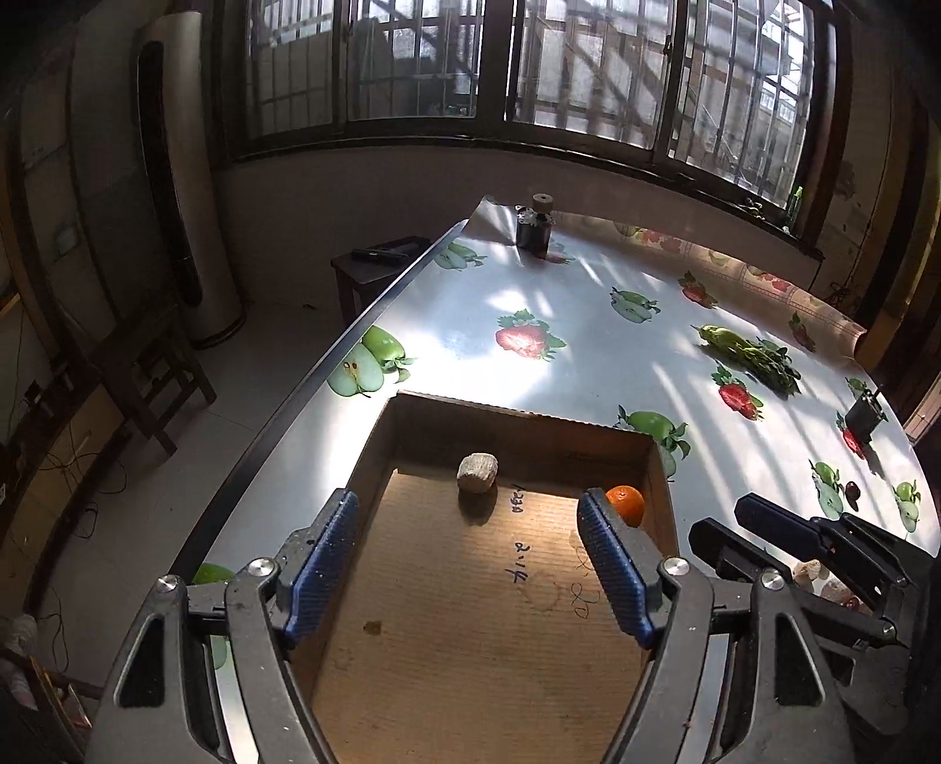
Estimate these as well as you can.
- Explaining to a person looking back at the camera: is the tan chunk at x=478, y=468 on their right or left relative to the orange fruit at x=625, y=499?
= right
- Suppose the orange fruit at x=625, y=499 stays put and the tan chunk at x=478, y=468 gets nudged away from it. Seen from the camera, does the tan chunk at x=478, y=468 slide right or left?
= left
